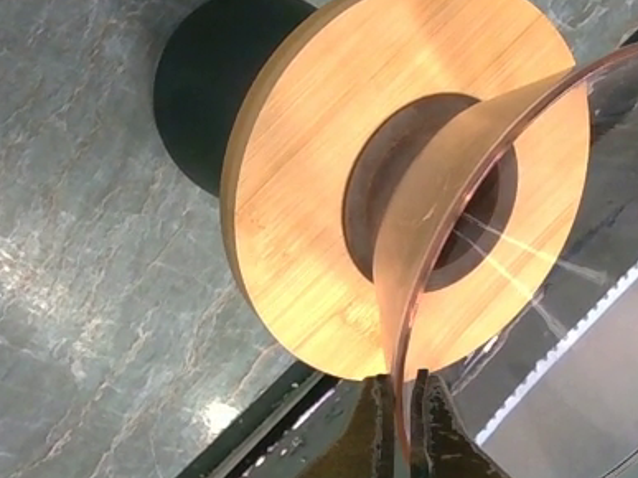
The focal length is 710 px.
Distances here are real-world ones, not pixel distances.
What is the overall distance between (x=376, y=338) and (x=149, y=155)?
0.486ft

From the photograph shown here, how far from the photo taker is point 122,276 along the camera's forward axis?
12.91 inches

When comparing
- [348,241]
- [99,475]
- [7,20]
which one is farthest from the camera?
[99,475]

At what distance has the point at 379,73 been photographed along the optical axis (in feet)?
0.596

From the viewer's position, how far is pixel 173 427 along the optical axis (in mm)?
369

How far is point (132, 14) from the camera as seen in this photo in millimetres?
292

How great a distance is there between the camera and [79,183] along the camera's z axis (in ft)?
1.005

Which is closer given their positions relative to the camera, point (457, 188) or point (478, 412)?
point (457, 188)

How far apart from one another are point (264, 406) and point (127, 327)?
0.093 meters

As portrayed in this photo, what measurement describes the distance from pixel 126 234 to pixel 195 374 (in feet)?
0.273

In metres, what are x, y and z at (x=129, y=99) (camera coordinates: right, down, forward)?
(-0.074, -0.055, 0.303)

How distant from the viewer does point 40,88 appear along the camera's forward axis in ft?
0.944

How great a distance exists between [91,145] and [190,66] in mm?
52

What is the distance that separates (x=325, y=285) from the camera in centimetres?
19.8

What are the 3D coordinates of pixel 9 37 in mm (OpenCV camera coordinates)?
(-110, -72, 277)

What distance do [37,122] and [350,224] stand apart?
155 mm

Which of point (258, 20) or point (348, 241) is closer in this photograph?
point (348, 241)

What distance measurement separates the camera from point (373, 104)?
184mm

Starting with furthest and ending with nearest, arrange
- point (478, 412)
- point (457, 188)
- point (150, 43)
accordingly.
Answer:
point (150, 43) > point (478, 412) > point (457, 188)

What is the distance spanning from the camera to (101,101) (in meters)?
0.299

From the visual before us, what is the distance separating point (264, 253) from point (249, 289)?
0.035 ft

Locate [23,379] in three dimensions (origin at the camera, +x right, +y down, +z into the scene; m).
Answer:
(-0.127, 0.062, 0.325)

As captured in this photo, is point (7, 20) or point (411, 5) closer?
point (411, 5)
